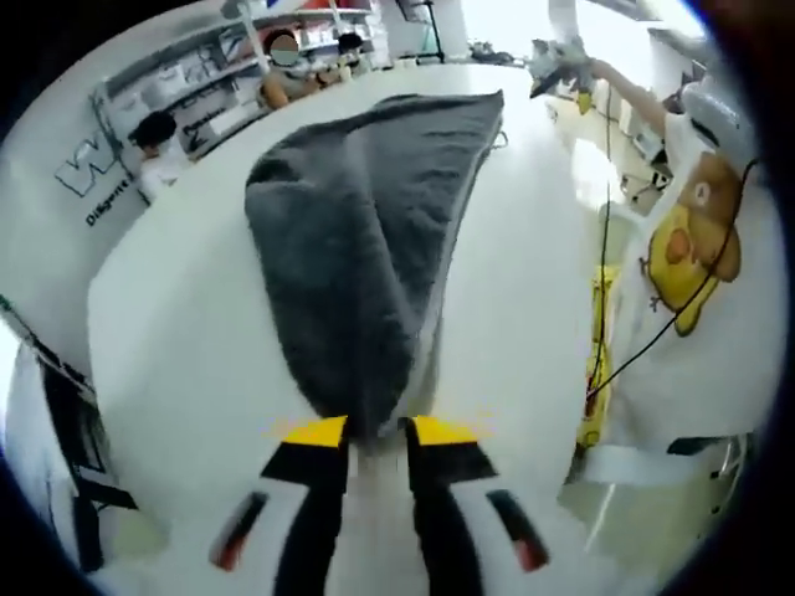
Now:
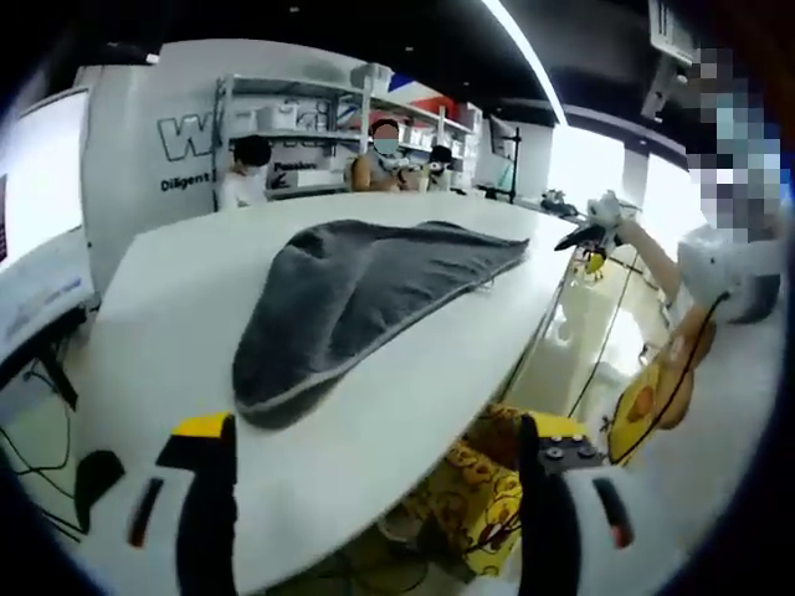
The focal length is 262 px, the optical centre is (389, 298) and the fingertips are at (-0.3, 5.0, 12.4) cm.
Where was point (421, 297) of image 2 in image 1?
[448, 177]
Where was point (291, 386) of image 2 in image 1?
[406, 379]
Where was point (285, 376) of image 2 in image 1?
[387, 370]
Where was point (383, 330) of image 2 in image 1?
[441, 233]
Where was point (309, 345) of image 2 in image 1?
[383, 299]
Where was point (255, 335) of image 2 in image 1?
[301, 325]
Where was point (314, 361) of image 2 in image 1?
[404, 319]
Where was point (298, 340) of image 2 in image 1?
[366, 300]
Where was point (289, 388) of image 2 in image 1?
[404, 383]
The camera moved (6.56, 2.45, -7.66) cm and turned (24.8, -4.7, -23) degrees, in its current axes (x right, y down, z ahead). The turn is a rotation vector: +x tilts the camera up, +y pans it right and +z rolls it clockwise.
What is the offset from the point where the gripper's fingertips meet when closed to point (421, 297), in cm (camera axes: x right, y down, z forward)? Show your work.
In image 1: (448, 177)
Lens distortion: too large to triangulate
Estimated depth ≈ 34.6 cm
Right of the camera = (x - centre x) · depth / focal length = (421 - 389) · 34.6 / 262 = 4.2 cm
Down from the camera = (y - centre y) · depth / focal length = (297 - 298) · 34.6 / 262 = -0.1 cm
From the fingertips = (right, down, depth) - fingertips = (4.2, -0.1, 34.6) - (-0.3, 5.0, 12.4) = (4.5, -5.1, 22.2) cm
If I closed now, would that point be between the fingertips? no
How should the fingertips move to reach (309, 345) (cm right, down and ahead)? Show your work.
In image 1: (383, 299)
Lens distortion: small
With the camera's turn undone = (383, 299) rotated by (-24.8, 4.7, 23) degrees = (380, 419)
Disparity in y = 419 - 345 = 74 px
Pixels from centre = 419 - 298 = 121 px
Depth = (focal length · move down - pixels from centre · move ahead) / disparity = (262 · 2.45 - 121 · (-7.66)) / 74 = (641.9 - (-926.86)) / 74 = 1568.76 / 74 = 21.2 cm
Right of the camera ≈ -6.8 cm
Down from the camera ≈ 4.0 cm
From the fingertips = (right, down, depth) - fingertips = (-6.8, 4.0, 21.2) - (-0.3, 5.0, 12.4) = (-6.5, -1.0, 8.8) cm
If I closed now, would that point be between the fingertips? no
